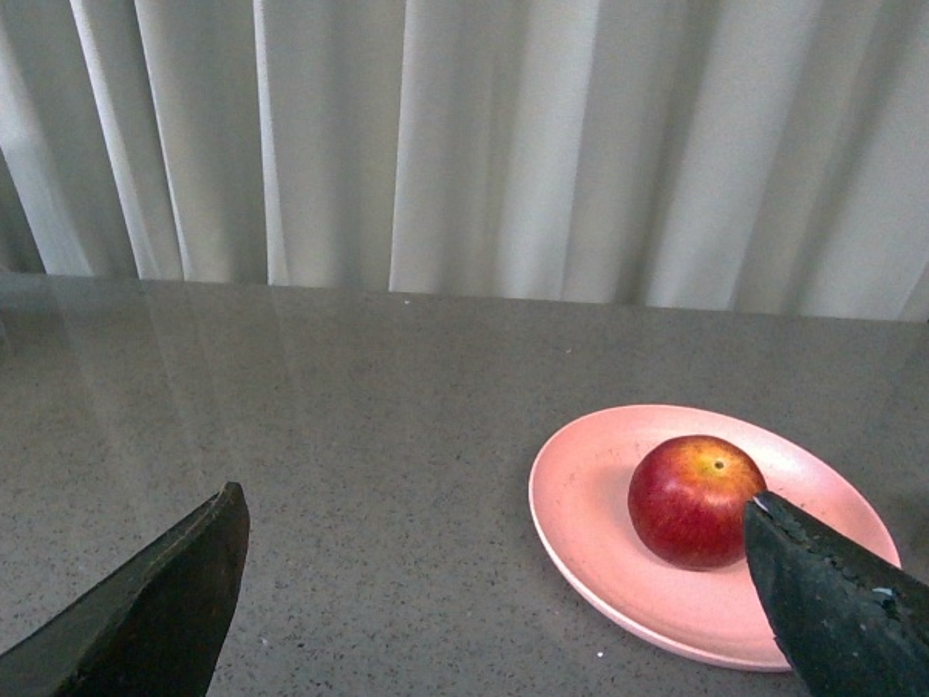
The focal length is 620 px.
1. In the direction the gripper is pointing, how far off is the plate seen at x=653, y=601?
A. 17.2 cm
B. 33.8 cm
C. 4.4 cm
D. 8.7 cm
A. 17.2 cm
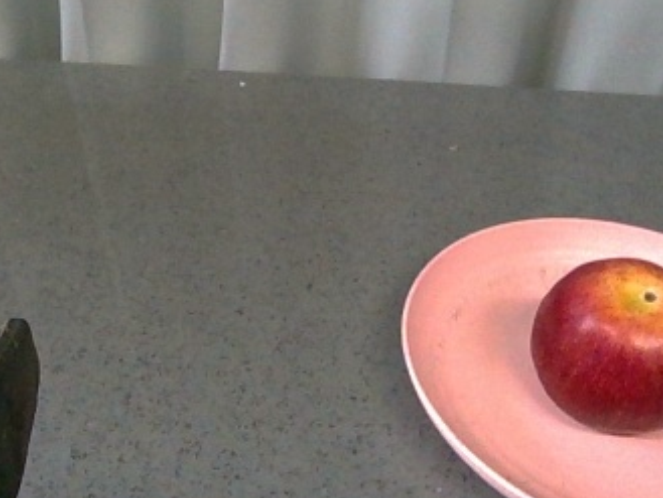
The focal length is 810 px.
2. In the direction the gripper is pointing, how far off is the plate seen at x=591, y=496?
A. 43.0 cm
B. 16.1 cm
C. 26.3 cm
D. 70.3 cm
B. 16.1 cm
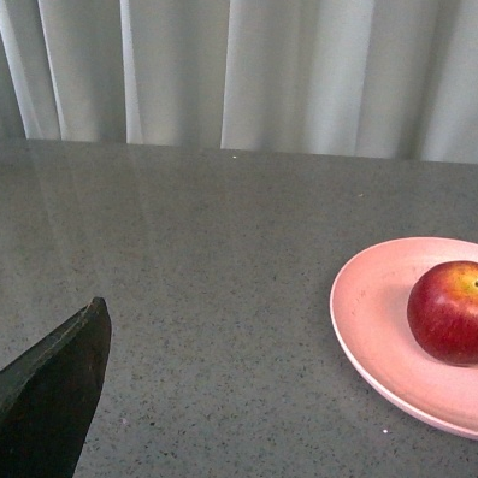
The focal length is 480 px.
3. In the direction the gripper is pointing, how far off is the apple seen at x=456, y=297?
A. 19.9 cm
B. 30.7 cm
A. 19.9 cm
